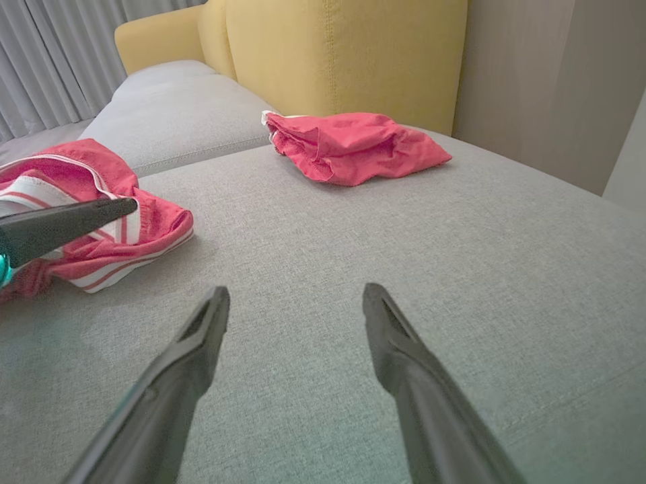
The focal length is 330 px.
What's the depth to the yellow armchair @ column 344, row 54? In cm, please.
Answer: About 62.4 cm from the camera.
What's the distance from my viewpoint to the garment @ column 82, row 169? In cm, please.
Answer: 26.6 cm from the camera.
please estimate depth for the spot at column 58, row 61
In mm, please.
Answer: 2848 mm.
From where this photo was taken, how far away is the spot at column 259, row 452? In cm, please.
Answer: 15.3 cm or so.
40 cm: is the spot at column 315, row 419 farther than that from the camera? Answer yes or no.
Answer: No.
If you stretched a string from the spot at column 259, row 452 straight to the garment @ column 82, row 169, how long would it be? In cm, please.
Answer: About 26.6 cm, straight-line.
